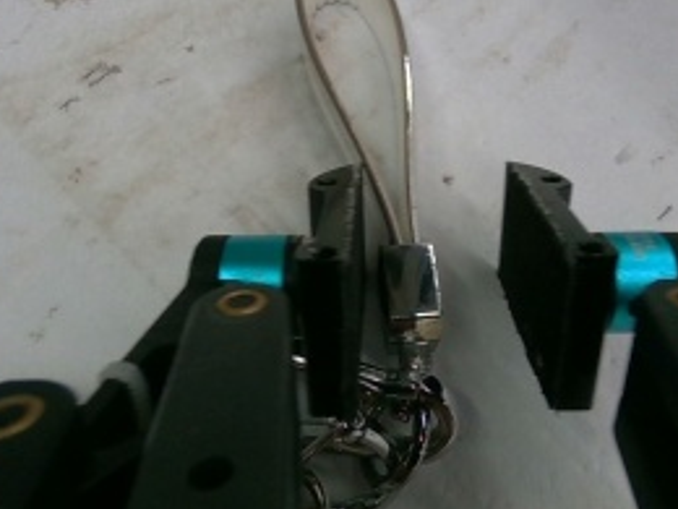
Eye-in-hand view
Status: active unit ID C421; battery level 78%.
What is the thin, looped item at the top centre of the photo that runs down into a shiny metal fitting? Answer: It appears to be a cord or cable loop, such as one on a keyring.
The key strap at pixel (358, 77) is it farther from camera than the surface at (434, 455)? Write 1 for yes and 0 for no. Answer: 1
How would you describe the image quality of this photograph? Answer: The image is somewhat soft and grainy, with muted lighting.
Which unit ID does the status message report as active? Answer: The status message reports the active unit ID as C421.
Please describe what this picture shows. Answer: The picture shows the open black jaws of a gripper with teal accents on either side of a looped cord with a shiny metal fitting and metal rings, lying on a pale, marked surface.
